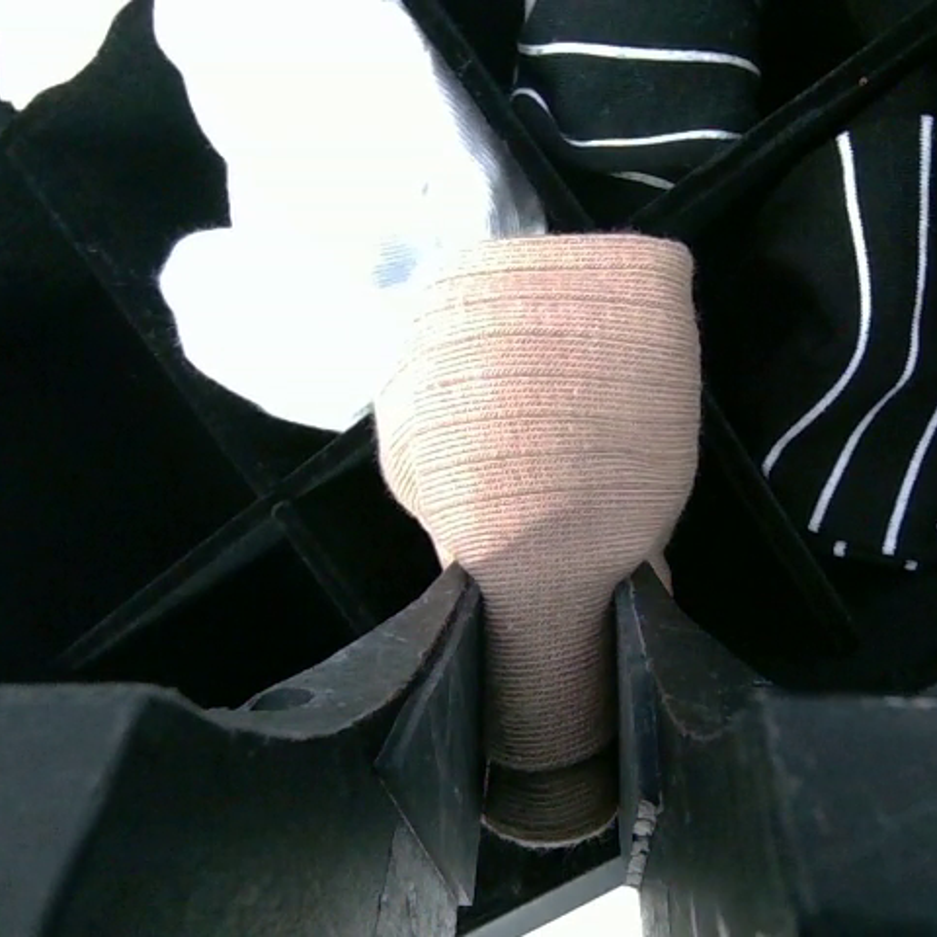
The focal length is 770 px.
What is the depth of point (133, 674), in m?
0.174
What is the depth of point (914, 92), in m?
0.133
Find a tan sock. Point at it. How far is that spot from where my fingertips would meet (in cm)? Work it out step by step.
Where the fingertips would meet: at (556, 560), depth ≈ 14.9 cm
Tan sock: at (539, 430), depth ≈ 11.6 cm
Ahead = object depth - fingertip depth = 11.6 - 14.9 = -3.3 cm
Right of the fingertips ≈ -0.1 cm
Down from the fingertips ≈ -2.4 cm
Distance = sqrt(ahead^2 + right^2 + down^2) = sqrt((-3.3)^2 + (-0.1)^2 + (-2.4)^2) = 4.1 cm
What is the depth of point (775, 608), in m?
0.151
